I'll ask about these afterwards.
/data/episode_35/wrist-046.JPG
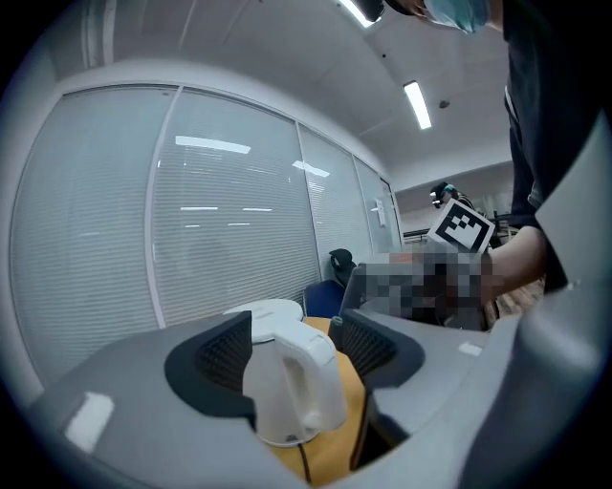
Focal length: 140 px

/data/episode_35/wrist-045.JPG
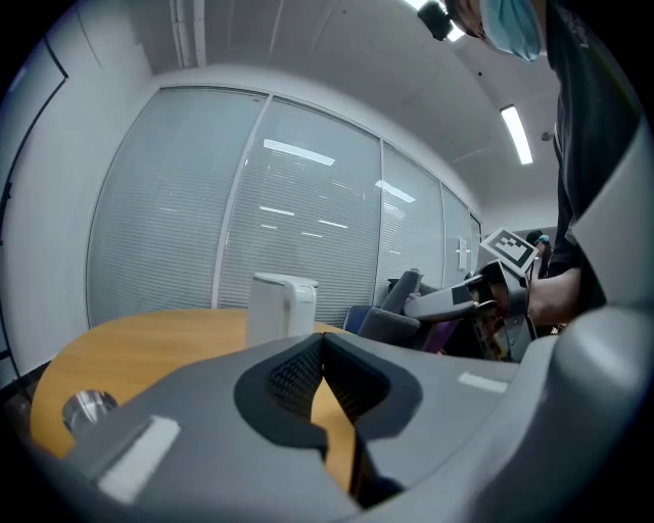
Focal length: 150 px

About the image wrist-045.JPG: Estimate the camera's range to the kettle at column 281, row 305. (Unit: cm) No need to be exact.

Roughly 22 cm

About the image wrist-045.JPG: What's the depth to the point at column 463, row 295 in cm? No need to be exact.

Roughly 13 cm

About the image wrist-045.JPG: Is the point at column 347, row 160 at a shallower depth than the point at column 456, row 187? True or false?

True

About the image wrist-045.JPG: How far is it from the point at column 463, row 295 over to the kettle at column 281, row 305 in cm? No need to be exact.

Roughly 23 cm

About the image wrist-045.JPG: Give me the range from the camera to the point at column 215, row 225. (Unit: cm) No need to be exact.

Roughly 78 cm

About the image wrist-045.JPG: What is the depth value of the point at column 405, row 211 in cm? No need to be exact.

Roughly 139 cm

